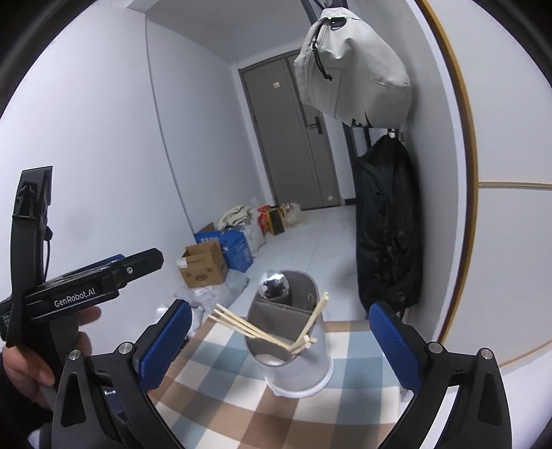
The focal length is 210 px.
Compared with the spot at pixel <187, 365>, the spot at pixel <176, 86> is farther from the lens by 34.1 inches.
